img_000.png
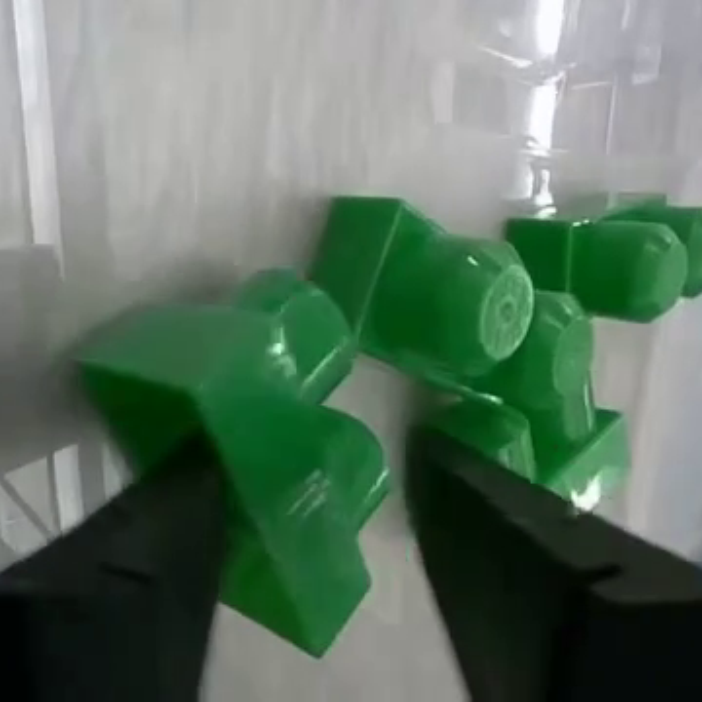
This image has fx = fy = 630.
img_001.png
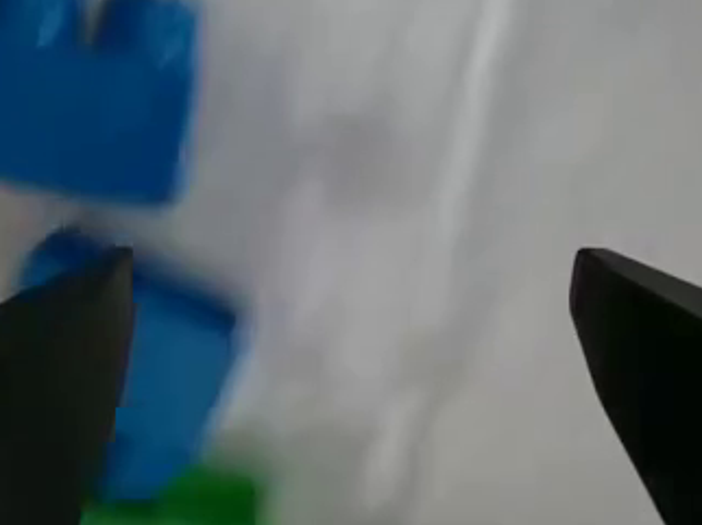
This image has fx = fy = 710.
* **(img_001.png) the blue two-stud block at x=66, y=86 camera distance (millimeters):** 180
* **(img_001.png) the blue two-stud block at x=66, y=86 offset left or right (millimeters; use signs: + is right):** -67
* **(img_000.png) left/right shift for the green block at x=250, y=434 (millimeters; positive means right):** -12
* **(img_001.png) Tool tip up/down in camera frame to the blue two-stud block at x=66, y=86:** up
